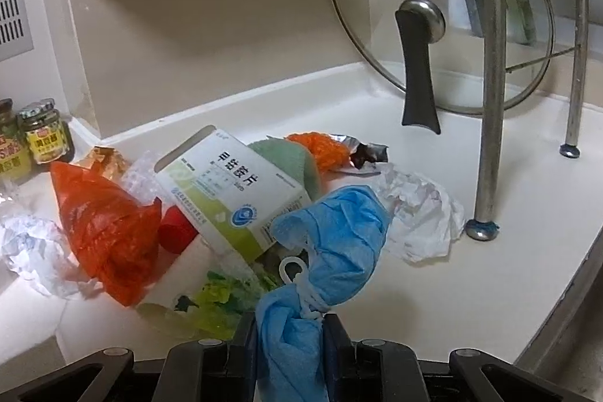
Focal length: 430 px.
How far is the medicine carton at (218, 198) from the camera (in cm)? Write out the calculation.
True size ≈ 7.4 cm
Opposite edges: (194, 227), (258, 153)
Size in the image = sqrt((258 - 194)^2 + (227 - 153)^2) = 98 px
Depth = focal length * true size / size in the image = 430 * 7.4 / 98 = 32.5 cm
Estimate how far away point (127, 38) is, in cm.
44.5
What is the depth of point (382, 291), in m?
0.296
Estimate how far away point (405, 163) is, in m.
0.470
